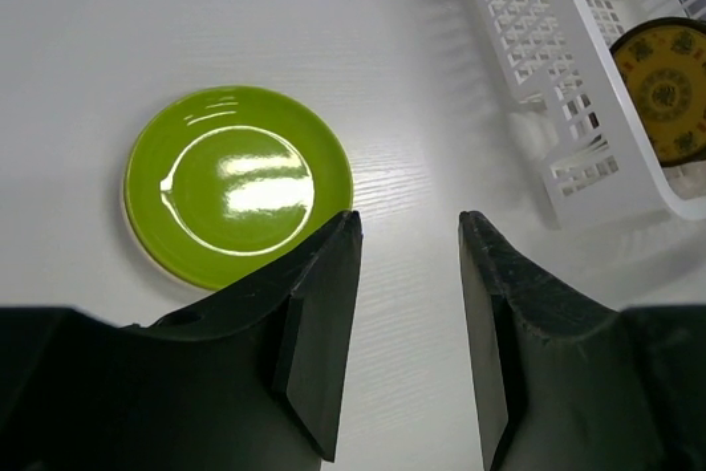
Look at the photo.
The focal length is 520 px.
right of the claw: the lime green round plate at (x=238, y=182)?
No
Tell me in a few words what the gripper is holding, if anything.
Nothing, it's empty.
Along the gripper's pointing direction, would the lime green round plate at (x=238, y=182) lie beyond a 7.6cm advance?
Yes
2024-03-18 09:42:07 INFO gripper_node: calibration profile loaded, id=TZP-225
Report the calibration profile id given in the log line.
The calibration profile id is TZP-225.
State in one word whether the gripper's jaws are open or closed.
Open
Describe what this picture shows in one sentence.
A robot gripper with dark jaws is above a white surface with a shiny green plate on the left and a white plastic basket holding a round, patterned yellow-brown item at the upper right.
